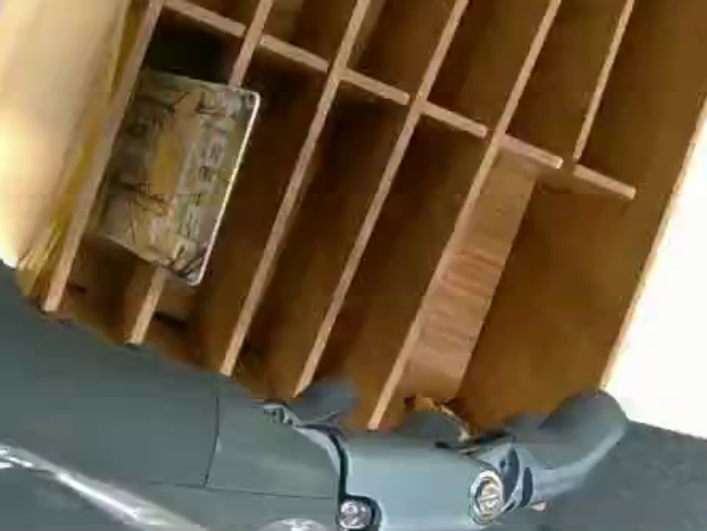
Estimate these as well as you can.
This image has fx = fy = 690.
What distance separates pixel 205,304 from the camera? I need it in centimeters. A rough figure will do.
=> Approximately 25 centimeters.
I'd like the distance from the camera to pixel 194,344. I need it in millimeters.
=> 251 millimeters.
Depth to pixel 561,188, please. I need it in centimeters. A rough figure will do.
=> Somewhere near 26 centimeters.
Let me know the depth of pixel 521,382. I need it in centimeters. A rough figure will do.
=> About 26 centimeters from the camera.
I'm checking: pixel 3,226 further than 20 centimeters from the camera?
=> yes
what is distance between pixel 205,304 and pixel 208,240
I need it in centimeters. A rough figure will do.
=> Straight line: 5 centimeters.
